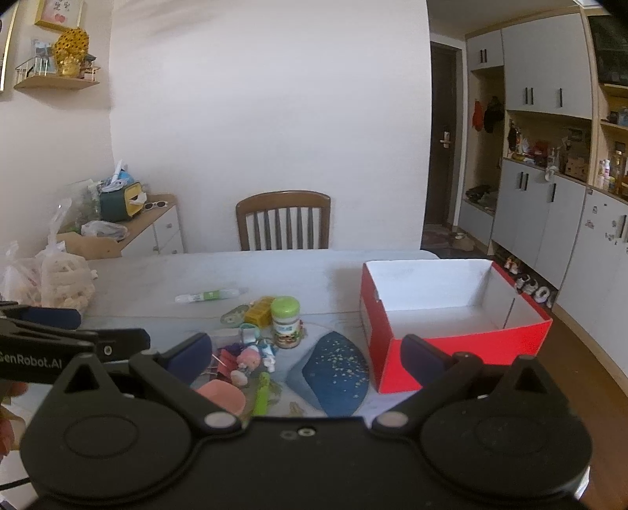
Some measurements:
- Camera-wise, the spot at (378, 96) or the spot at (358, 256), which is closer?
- The spot at (358, 256).
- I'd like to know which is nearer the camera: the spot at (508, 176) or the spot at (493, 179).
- The spot at (508, 176) sits closer.
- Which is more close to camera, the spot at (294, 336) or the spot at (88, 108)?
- That would be the spot at (294, 336).
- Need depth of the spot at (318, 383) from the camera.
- Close to 40.5 cm.
